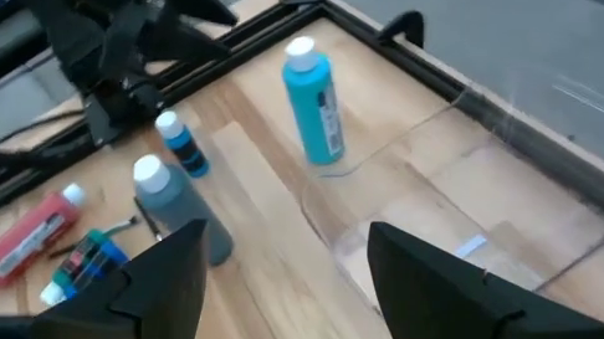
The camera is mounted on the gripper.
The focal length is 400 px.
Does nudging the small blue paint bottle @ (x=178, y=137) toward the left edge of the picture mean closing in on the light blue bottle @ (x=307, y=66) sideways?
A: no
B: yes

A: no

If the photo were rotated 180 degrees, which side of the light blue bottle @ (x=307, y=66) would the grey bottle @ (x=169, y=198) be on, right or left?
A: left
B: right

B: right

